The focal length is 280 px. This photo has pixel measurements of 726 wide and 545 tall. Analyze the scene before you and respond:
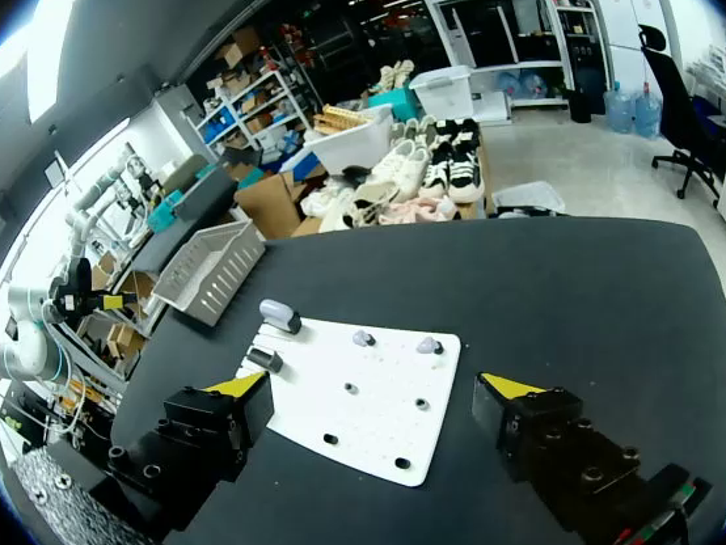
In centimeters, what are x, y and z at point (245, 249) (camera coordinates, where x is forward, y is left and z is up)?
(55.6, 25.2, 4.9)

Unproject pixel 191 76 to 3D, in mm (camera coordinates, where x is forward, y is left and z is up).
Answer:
(3382, 3182, 3589)

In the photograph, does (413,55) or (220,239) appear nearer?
(220,239)

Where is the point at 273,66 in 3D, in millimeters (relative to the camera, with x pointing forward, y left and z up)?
(2571, 1130, 2532)

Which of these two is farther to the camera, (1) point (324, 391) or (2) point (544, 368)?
(1) point (324, 391)

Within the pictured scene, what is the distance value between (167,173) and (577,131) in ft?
16.712

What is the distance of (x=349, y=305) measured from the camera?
37.7 cm

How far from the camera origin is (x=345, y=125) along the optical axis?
48.59 inches

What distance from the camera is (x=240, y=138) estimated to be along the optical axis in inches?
148.59

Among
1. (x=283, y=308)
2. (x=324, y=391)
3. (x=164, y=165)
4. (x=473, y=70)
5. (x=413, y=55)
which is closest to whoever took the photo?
(x=324, y=391)

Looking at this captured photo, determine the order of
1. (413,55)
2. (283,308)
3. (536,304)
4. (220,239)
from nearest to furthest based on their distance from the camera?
1. (536,304)
2. (283,308)
3. (220,239)
4. (413,55)

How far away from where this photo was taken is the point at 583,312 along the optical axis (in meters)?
0.221

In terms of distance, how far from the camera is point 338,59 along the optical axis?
2967 millimetres

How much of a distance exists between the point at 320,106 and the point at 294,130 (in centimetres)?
48.4

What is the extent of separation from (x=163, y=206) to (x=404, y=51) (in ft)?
10.418

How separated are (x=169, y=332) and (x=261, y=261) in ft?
1.101

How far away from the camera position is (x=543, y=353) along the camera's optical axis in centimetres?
21.9

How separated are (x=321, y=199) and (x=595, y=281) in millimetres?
1010

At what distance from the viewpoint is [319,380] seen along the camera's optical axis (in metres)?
0.305

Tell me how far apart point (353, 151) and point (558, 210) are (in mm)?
1123

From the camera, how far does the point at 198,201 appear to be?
1.265 metres

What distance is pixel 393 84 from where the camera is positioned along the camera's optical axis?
1.286 metres
